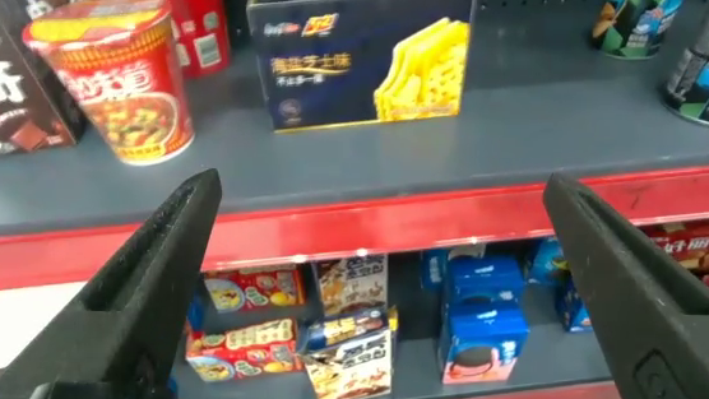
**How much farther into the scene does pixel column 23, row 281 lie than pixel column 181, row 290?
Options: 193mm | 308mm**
193mm

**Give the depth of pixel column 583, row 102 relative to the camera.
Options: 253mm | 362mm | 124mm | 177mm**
362mm

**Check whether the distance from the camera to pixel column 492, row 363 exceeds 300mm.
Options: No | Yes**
Yes

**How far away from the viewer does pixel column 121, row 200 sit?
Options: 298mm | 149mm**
298mm

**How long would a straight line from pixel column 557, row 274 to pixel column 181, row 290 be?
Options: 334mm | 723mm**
723mm

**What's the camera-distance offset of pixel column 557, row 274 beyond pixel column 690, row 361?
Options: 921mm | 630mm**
630mm

